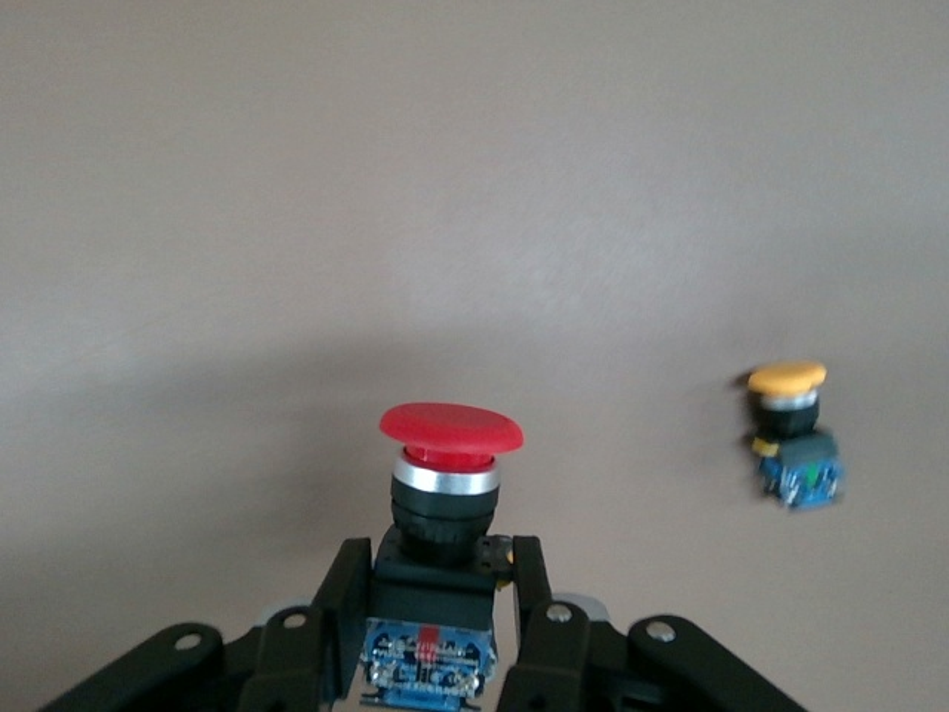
* **the red-capped button at pixel column 450, row 436 camera range (centimeters):** 14.9
* **the red-capped button at pixel column 450, row 436 max extent (centimeters):** 3.7
